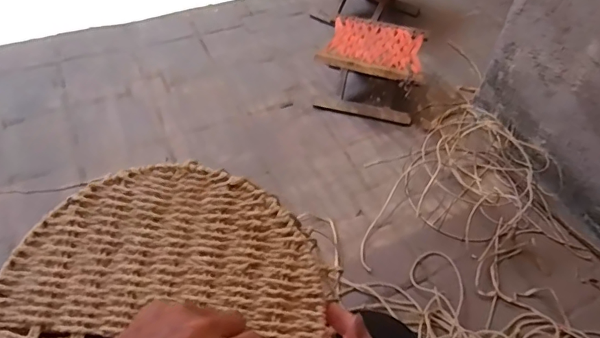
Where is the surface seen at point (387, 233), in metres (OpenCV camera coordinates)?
(0.209, 0.151, 1.104)

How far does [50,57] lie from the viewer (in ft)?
4.665

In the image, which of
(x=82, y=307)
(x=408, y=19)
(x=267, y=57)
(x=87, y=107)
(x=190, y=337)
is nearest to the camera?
(x=190, y=337)

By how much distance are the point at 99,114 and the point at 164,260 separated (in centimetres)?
101.6

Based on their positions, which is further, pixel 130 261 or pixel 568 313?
pixel 568 313

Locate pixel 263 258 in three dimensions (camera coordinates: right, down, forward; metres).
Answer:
(-0.031, 0.078, 0.426)

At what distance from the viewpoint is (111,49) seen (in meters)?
1.458

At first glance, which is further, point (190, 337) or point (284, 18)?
point (284, 18)

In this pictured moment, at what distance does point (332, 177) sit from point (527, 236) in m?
0.491

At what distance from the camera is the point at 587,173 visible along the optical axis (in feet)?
3.555

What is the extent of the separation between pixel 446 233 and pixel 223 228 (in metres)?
0.791

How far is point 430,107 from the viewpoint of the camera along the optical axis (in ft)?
4.646

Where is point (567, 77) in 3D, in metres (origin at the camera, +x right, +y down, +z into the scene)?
(0.630, -0.214, 1.044)

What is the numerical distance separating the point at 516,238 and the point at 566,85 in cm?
38.3

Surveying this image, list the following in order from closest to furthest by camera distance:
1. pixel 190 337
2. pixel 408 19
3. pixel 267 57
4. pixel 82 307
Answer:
1. pixel 190 337
2. pixel 82 307
3. pixel 267 57
4. pixel 408 19

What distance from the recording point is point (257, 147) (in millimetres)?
1259

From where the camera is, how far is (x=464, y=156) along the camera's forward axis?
4.118ft

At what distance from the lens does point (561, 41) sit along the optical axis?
1021mm

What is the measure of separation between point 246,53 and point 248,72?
4.14 inches

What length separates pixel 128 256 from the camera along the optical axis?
436 mm

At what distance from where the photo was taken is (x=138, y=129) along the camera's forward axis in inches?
50.39

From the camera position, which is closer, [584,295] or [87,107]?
[584,295]

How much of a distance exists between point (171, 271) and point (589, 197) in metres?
1.058
